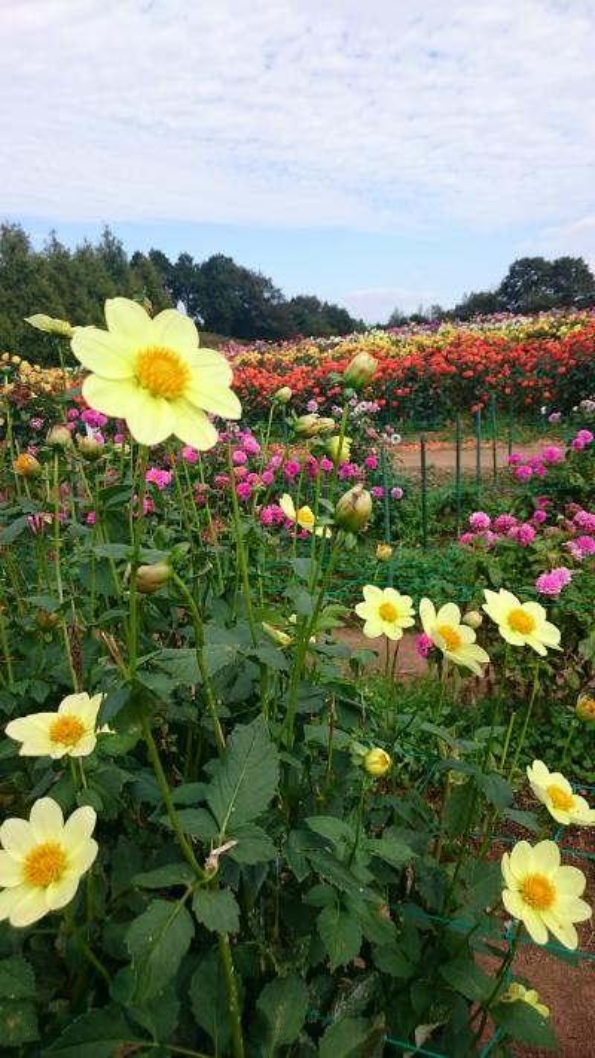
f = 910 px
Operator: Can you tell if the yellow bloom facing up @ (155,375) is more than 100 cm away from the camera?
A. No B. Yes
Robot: A. No
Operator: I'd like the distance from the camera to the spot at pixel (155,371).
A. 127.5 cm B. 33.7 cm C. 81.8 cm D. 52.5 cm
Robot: D. 52.5 cm
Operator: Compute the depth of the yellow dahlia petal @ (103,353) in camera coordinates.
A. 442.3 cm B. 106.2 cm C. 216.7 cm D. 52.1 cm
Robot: D. 52.1 cm
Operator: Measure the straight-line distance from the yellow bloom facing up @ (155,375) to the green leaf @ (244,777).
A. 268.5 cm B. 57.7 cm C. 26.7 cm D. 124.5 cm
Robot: C. 26.7 cm
